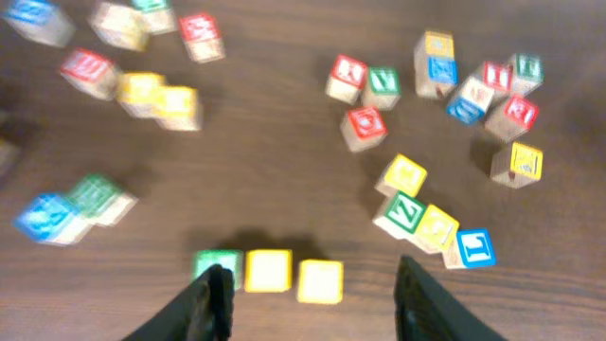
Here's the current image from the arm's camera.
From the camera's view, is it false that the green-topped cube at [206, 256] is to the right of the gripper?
yes
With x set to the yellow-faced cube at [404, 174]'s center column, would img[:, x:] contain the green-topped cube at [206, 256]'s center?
no
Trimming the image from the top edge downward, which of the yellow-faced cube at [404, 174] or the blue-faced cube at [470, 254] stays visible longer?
the blue-faced cube
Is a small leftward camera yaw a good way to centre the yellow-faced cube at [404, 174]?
no
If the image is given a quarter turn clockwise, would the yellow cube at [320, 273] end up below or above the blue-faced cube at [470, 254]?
above
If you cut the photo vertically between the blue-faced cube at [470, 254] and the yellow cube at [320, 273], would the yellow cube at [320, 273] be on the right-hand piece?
no
